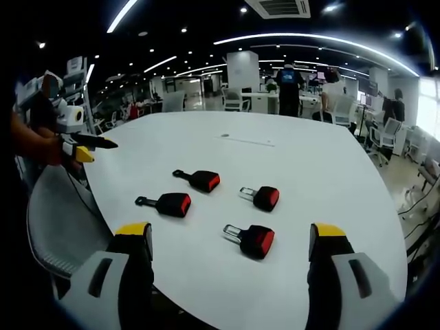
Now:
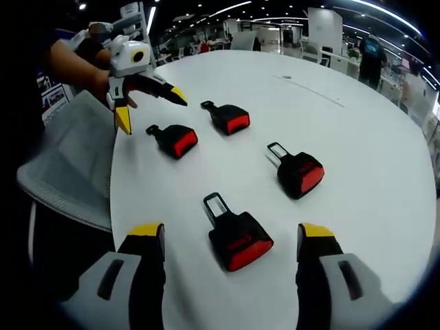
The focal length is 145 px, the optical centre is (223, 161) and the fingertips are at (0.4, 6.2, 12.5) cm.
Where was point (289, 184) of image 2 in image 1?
[262, 205]
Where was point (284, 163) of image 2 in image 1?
[256, 195]
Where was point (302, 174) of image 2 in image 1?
[268, 197]
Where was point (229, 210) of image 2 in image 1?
[241, 229]
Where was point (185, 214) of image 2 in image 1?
[214, 246]
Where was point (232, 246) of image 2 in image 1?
[258, 240]
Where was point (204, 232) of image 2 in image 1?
[234, 249]
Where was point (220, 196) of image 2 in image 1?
[231, 225]
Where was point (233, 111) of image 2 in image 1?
[206, 174]
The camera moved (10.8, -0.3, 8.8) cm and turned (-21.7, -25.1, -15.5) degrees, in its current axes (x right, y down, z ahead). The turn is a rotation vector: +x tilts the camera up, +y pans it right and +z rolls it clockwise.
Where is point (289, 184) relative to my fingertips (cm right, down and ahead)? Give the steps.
In image 1: (262, 205)
Lens distortion: too large to triangulate
Depth by eye ≈ 15.5 cm
Right of the camera ≈ 7.6 cm
Down from the camera ≈ 2.7 cm
From the fingertips = (right, down, depth) − fingertips = (7.6, 2.7, 15.5) − (0.4, 6.2, 12.5) = (7.2, -3.5, 3.0) cm
Between the fingers? no
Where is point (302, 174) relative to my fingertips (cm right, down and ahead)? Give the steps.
In image 1: (268, 197)
Lens distortion: too large to triangulate
Depth by eye ≈ 14.5 cm
Right of the camera ≈ 8.8 cm
Down from the camera ≈ 1.5 cm
From the fingertips = (right, down, depth) − fingertips = (8.8, 1.5, 14.5) − (0.4, 6.2, 12.5) = (8.4, -4.7, 2.0) cm
Between the fingers? no
